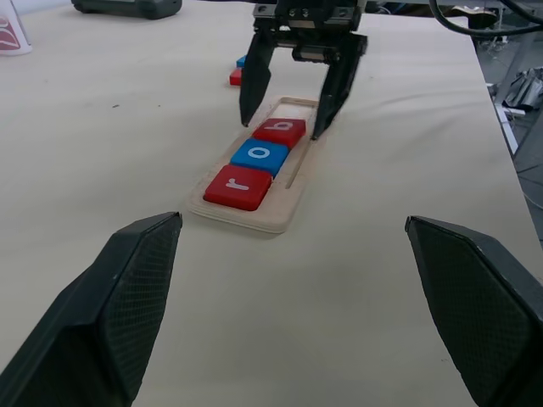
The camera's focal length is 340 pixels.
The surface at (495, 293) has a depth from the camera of 0.064 m.
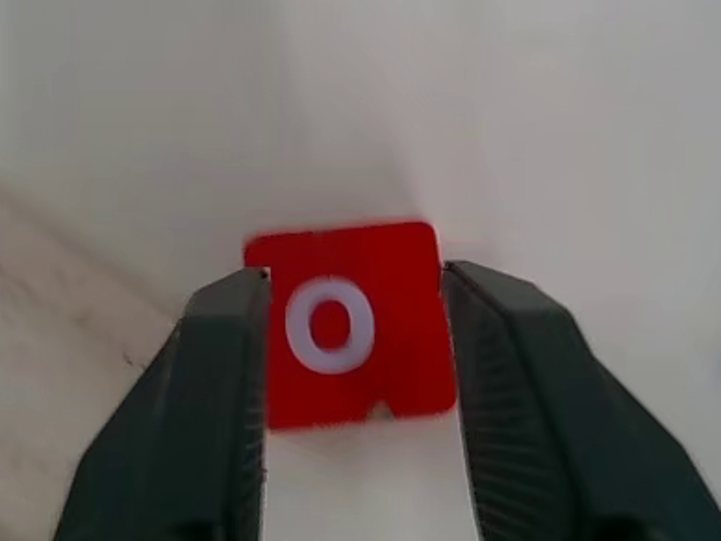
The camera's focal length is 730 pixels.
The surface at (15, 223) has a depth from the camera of 0.128 m.
